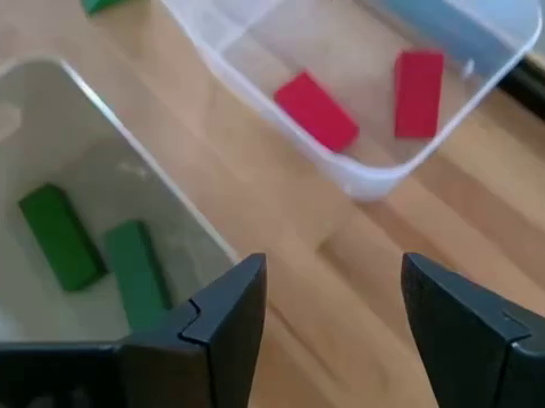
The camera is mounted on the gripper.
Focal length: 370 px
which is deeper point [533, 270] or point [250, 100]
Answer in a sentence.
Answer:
Out of point [533, 270] and point [250, 100], the one further from the camera is point [250, 100].
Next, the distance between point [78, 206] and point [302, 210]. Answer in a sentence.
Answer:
The Euclidean distance from point [78, 206] to point [302, 210] measures 0.162 m.
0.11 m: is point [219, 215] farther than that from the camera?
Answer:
yes
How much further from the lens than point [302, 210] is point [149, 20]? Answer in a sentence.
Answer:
The extra depth of point [149, 20] over point [302, 210] is 0.061 m.
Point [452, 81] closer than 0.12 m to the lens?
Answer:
no
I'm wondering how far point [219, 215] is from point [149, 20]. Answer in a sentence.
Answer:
Point [149, 20] and point [219, 215] are 0.183 m apart.
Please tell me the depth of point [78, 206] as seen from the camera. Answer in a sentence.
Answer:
The camera sees point [78, 206] at a depth of 0.278 m.
